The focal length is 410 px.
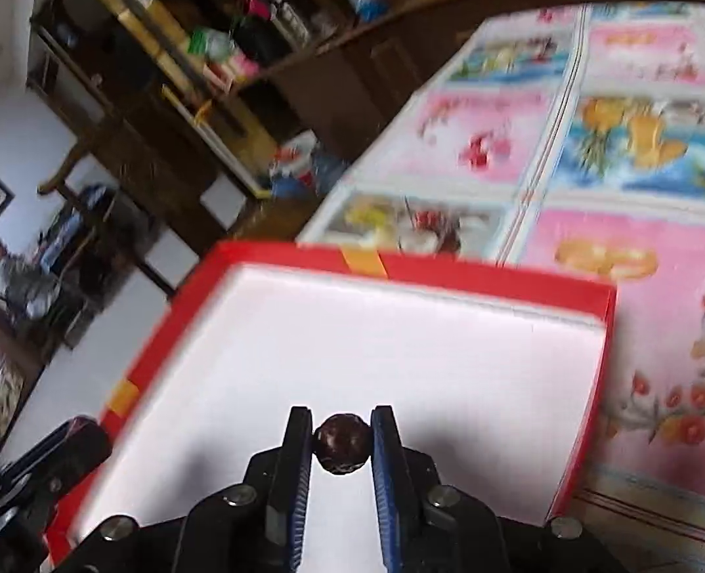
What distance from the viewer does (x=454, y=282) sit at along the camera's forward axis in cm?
17.6

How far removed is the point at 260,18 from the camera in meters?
1.32

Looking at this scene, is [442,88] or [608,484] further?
[442,88]

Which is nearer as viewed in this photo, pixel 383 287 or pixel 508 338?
pixel 508 338

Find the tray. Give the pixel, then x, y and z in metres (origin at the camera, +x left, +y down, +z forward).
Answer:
(408, 267), at (-0.026, -0.009, 0.189)

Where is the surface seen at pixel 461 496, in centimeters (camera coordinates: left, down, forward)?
(-2.3, 4.3, 7.3)

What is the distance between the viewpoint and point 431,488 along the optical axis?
7.8cm

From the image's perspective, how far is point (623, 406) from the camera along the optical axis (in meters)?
0.12

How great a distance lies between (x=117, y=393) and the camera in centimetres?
23.3

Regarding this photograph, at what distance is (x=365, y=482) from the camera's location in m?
0.15

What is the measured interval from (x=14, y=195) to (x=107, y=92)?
196.9 centimetres

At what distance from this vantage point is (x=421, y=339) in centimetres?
18.1

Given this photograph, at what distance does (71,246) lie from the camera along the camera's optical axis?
2898 millimetres

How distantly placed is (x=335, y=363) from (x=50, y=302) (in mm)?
3751

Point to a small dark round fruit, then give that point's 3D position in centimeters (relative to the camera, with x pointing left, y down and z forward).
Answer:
(341, 445), at (0.3, 4.5, 10.8)

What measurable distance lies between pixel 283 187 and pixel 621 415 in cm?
159.1

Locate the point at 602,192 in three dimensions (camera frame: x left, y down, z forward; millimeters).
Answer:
(-138, -54, 189)

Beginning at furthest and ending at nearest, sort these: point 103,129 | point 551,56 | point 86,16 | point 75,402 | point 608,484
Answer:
1. point 86,16
2. point 75,402
3. point 103,129
4. point 551,56
5. point 608,484

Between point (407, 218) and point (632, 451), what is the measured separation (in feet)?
0.62
